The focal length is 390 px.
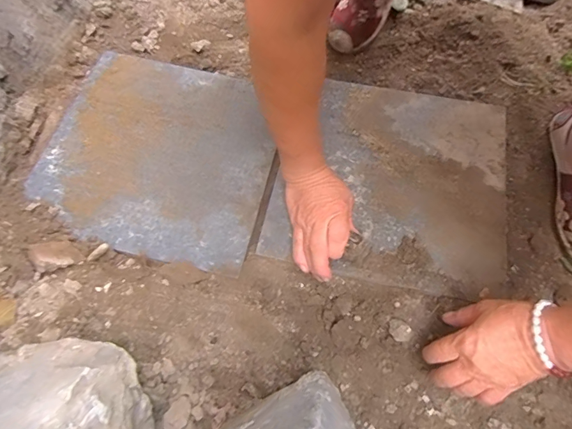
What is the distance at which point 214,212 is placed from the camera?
1.671ft

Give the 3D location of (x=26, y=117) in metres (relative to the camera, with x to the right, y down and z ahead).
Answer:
(-0.353, -0.132, 0.535)

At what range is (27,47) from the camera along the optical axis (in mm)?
531

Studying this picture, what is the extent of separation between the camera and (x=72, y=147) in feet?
1.80

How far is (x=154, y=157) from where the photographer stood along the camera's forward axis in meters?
0.54

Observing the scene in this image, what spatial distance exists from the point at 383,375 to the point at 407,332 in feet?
0.19

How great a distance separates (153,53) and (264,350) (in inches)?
20.47

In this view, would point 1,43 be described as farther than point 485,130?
No

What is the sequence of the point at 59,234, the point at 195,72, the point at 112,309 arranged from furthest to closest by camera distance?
the point at 195,72 → the point at 59,234 → the point at 112,309

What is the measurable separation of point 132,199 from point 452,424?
0.47 m

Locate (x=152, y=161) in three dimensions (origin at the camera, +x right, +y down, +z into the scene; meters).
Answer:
(-0.183, -0.072, 0.537)

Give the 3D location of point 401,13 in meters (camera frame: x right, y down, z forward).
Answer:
(0.205, -0.357, 0.689)

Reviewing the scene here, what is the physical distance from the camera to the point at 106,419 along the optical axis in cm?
31.5

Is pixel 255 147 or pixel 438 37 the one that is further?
pixel 438 37

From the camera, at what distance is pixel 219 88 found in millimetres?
604

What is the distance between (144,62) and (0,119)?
219 millimetres

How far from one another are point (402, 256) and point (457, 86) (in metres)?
0.33

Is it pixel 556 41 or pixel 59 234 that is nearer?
pixel 59 234

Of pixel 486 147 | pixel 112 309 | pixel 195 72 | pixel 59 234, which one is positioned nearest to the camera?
pixel 112 309

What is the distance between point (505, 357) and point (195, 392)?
307 millimetres

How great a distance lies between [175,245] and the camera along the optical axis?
49.0 cm

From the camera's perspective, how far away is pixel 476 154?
0.54 m

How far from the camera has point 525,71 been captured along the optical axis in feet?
2.07
